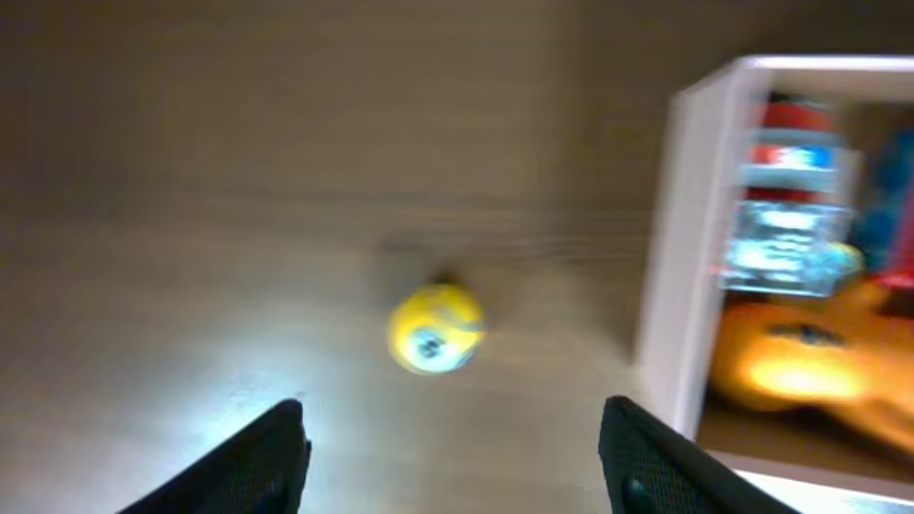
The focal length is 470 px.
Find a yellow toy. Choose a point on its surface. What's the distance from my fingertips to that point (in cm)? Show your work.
Where the fingertips would meet: at (454, 422), depth ~ 9.5 cm
Yellow toy: at (436, 320), depth ~ 29.0 cm
Ahead = object depth - fingertip depth = 29.0 - 9.5 = 19.5 cm
Right of the fingertips ~ -1.3 cm
Down from the fingertips ~ 0.5 cm
Distance = sqrt(ahead**2 + right**2 + down**2) = sqrt(19.5**2 + (-1.3)**2 + 0.5**2) = 19.5 cm
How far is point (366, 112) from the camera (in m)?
0.330
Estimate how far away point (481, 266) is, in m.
0.334
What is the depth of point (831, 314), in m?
0.265
